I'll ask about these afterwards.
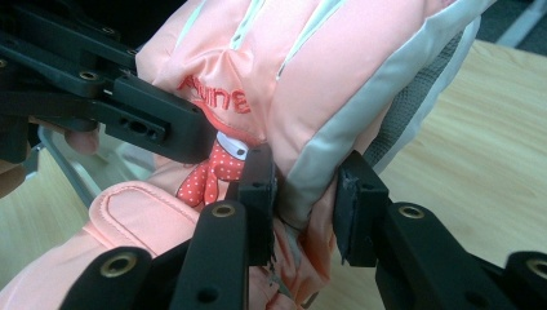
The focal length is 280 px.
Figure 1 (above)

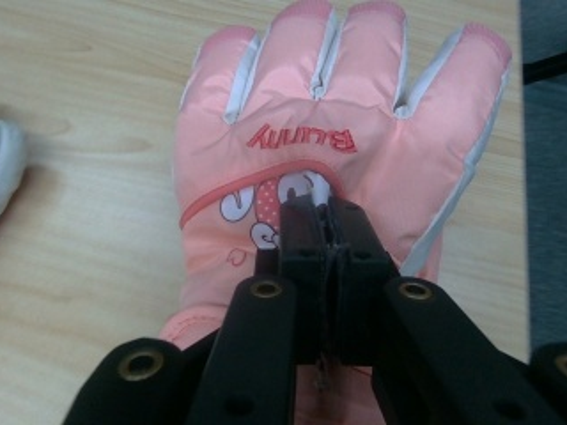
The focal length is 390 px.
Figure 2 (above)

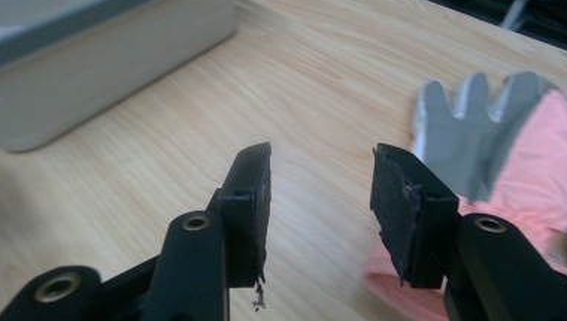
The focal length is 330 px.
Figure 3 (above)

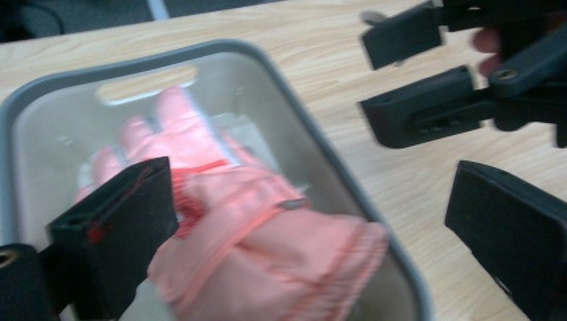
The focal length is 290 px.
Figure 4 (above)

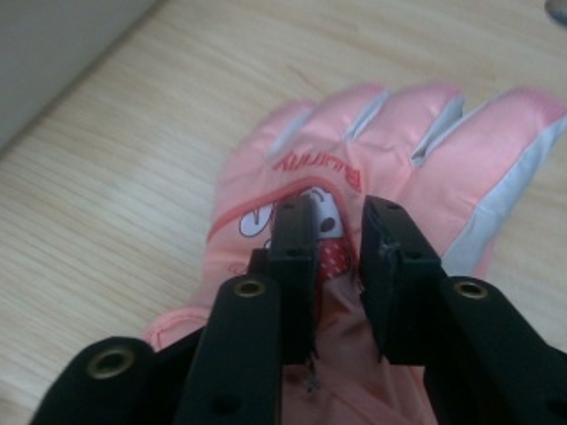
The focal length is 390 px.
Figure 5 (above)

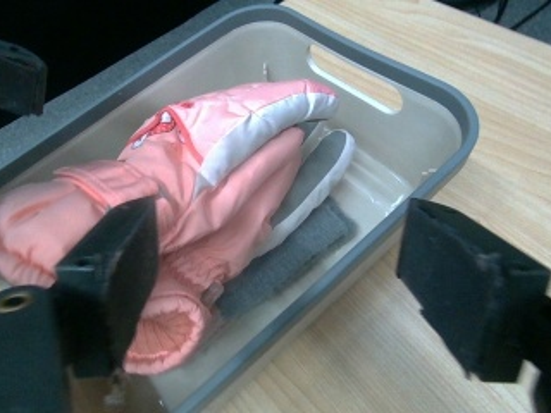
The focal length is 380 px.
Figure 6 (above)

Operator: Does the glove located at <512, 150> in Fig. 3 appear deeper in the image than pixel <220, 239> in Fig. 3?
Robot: Yes
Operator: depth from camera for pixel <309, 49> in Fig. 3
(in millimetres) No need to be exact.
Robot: 334
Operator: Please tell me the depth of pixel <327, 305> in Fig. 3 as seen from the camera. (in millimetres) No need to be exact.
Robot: 186
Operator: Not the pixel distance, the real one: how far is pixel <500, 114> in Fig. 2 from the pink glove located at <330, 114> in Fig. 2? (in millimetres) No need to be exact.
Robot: 183
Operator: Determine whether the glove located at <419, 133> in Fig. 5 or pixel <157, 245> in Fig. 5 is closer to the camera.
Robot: glove located at <419, 133> in Fig. 5
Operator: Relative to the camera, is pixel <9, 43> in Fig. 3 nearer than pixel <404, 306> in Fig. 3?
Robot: No
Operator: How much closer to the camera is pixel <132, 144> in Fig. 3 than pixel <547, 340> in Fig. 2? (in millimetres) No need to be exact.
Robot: 543
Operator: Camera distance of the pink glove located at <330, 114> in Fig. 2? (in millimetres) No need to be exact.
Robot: 132
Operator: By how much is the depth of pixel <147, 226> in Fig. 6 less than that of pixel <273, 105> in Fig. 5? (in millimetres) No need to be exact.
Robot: 145
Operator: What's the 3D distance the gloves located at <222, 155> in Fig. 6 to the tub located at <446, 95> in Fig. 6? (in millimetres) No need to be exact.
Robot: 128
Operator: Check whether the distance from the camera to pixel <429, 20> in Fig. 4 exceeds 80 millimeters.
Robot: Yes
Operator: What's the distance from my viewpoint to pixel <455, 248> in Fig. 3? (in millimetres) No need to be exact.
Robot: 70
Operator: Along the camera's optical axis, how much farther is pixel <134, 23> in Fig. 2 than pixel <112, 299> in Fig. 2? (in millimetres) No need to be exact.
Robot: 80
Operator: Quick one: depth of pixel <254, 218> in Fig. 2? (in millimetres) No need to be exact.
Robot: 134
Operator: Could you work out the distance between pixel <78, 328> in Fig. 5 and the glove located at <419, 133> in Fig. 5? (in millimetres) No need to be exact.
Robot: 161
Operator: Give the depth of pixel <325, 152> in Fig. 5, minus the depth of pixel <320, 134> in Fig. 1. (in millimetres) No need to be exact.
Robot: 51
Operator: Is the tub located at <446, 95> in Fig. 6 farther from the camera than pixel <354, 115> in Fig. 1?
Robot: Yes
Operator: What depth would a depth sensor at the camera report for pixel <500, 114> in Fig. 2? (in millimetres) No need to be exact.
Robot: 258
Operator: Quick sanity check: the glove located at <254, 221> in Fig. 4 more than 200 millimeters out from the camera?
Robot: No
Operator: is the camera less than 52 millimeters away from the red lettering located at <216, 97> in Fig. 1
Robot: No
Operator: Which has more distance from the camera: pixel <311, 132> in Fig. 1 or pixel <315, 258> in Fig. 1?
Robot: pixel <315, 258> in Fig. 1
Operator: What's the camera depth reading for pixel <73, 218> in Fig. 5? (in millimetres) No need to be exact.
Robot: 195
